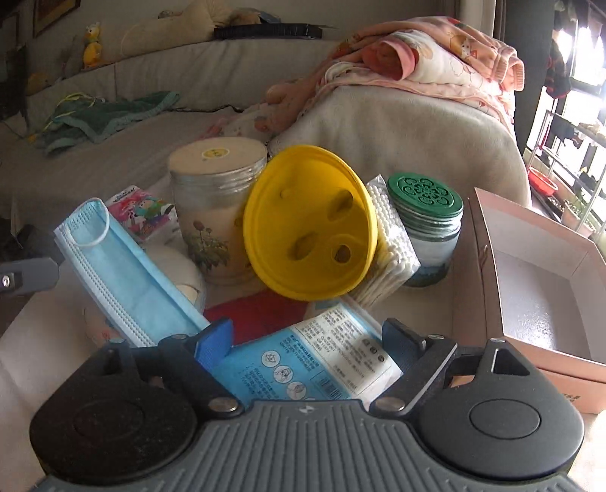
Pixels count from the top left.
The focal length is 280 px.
Input: How long would a straight line from point (459, 95) to the pink box @ (489, 265) be? Give it in inches. Roughly is fine. Leave out the unit.
Output: 10
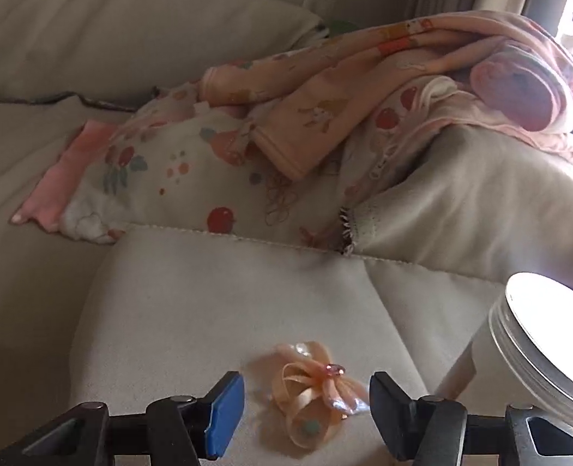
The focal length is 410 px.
Input: How long would a straight line from the pillow @ (495, 205) to the beige ottoman cushion @ (223, 304) be? Give it in inches. Roughly is fine. Leave out the unit.
Output: 9
